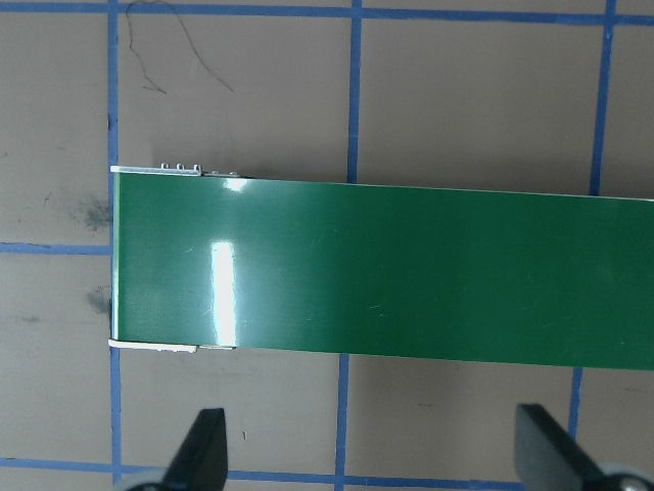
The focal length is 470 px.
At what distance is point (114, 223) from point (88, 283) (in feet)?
0.38

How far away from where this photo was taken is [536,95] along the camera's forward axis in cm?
46.4

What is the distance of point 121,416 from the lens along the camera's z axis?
19.82 inches

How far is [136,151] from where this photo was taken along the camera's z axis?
479 mm

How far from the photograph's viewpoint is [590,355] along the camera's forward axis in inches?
16.41

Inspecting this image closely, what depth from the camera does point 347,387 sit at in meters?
0.49

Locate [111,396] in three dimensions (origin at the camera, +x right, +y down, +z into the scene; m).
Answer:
(-0.235, 0.163, 0.502)

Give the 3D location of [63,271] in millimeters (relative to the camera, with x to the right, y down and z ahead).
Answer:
(-280, 30, 491)

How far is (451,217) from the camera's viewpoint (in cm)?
40.9

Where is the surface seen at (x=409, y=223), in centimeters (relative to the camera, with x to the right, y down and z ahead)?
(6.6, -1.7, 41.0)

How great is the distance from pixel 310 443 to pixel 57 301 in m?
0.30

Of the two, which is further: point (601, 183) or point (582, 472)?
point (601, 183)

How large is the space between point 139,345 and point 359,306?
0.654 ft

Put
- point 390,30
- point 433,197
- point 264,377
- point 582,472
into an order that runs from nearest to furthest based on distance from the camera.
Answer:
point 582,472 < point 433,197 < point 390,30 < point 264,377

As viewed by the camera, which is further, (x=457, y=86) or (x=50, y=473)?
(x=50, y=473)

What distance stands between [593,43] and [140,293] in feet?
1.60

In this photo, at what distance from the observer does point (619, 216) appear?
0.41 meters

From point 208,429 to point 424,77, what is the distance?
418mm

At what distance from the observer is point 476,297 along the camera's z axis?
41.4cm

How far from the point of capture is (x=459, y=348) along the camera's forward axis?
0.42 metres

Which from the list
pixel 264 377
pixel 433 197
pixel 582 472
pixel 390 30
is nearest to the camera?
pixel 582 472

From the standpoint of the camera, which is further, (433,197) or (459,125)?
(459,125)

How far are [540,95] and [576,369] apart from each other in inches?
11.07
